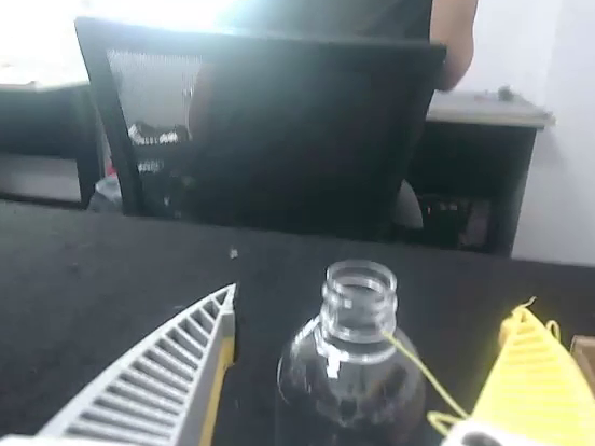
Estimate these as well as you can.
Q: For my depth test, please say which of the spot at pixel 55,63 and the spot at pixel 181,386 is the farther object.
A: the spot at pixel 55,63
Q: I'm trying to tell which is farther from the camera, the spot at pixel 585,234 or the spot at pixel 431,280.
A: the spot at pixel 585,234
Q: Would you say the spot at pixel 593,324 sits under 60 cm away from the camera? (Y/N)
A: Y
